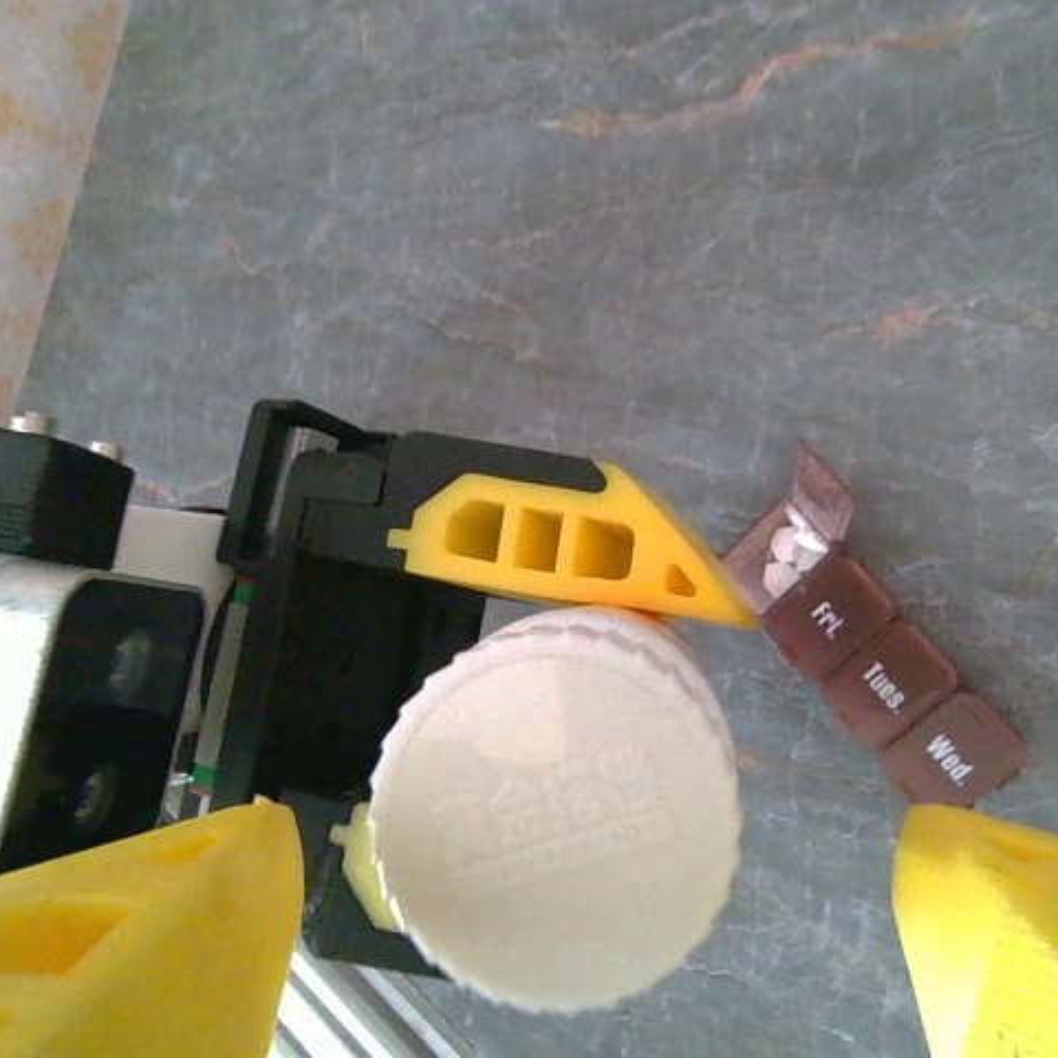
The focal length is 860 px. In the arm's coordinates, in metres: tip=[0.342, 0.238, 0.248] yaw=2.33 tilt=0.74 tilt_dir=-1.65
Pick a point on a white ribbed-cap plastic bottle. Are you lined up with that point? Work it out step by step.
White ribbed-cap plastic bottle: pixel (554, 783)
Where the gripper would land if lowered vertically: (598, 845)
Offset right in the picture ≈ -0.002 m
Offset up in the picture ≈ 0.008 m
Picture right, in the arm's axes = (cos(yaw), sin(yaw)) = (cos(2.33), sin(2.33)) = (-0.688, 0.725)
Picture up, in the arm's axes = (-sin(yaw), cos(yaw)) = (-0.725, -0.688)
Move = offset right · picture right + offset up · picture up = -0.002 · (-0.688, 0.725) + 0.008 · (-0.725, -0.688) = (-0.004, -0.007) m
Target = tip + move = (0.342, 0.238) + (-0.004, -0.007) = (0.338, 0.231) m
Distance to move = √((-0.004)² + (-0.007)²) = 0.008 m
Lined up (within 0.02 m)? 0.008 < 0.02, so yes
